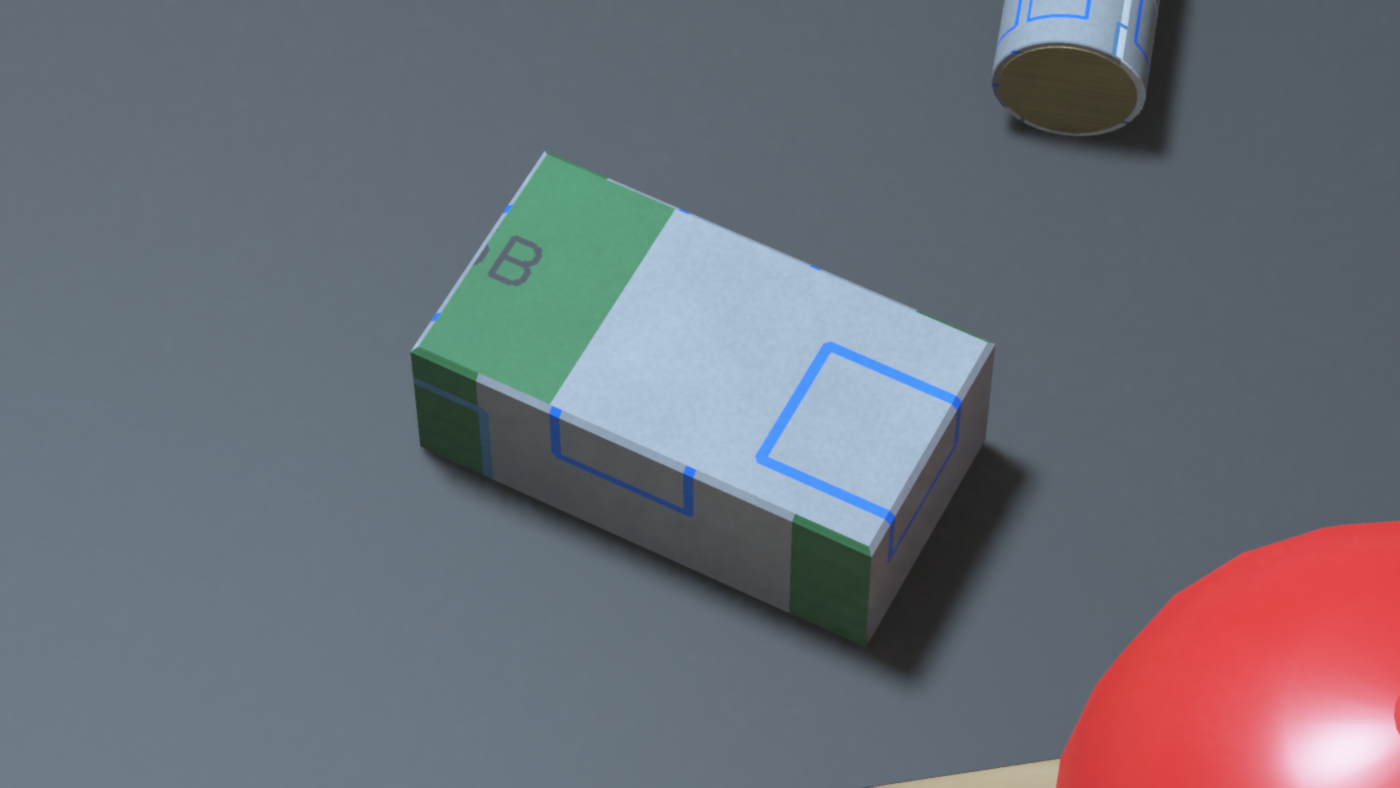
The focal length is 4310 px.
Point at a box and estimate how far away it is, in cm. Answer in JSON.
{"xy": [703, 396], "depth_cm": 54.1}
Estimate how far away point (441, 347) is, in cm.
54.5
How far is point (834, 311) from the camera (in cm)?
54.8
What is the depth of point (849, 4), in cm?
60.5
